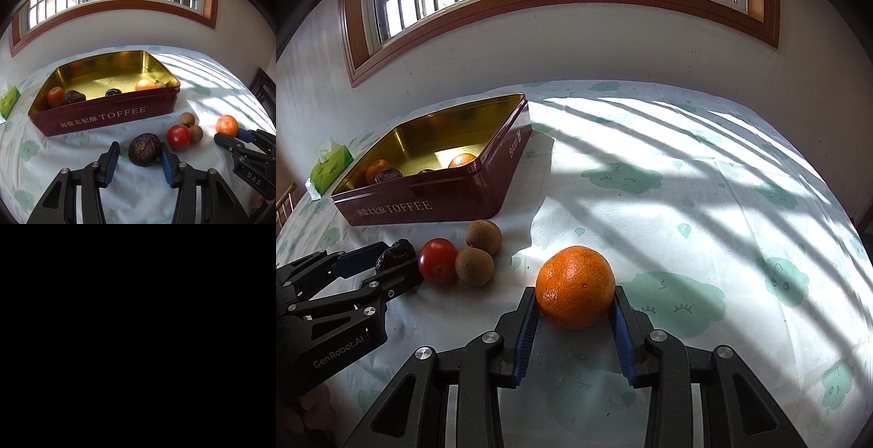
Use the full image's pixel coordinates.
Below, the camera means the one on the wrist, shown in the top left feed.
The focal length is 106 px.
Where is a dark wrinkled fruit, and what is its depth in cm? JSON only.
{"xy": [144, 149], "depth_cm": 10.1}
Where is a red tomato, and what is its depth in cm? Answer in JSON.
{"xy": [178, 137], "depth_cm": 11.1}
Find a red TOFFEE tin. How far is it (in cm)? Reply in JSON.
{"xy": [107, 119], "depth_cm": 13.6}
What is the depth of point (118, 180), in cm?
10.1
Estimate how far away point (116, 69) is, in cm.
25.8
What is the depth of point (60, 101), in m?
0.163
